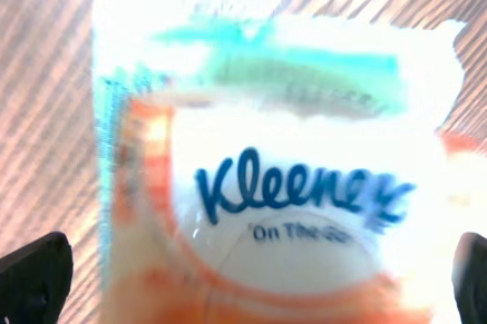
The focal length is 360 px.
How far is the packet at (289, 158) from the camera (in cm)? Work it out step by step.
True size ≈ 17.6 cm
Edge pixels: (101, 157), (447, 159)
Size in the image = sqrt((447 - 101)^2 + (159 - 157)^2) = 346 px
Depth = focal length * true size / size in the image = 360 * 17.6 / 346 = 18.3 cm
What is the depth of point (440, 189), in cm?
18.8
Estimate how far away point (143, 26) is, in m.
0.170
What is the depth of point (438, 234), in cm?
19.2
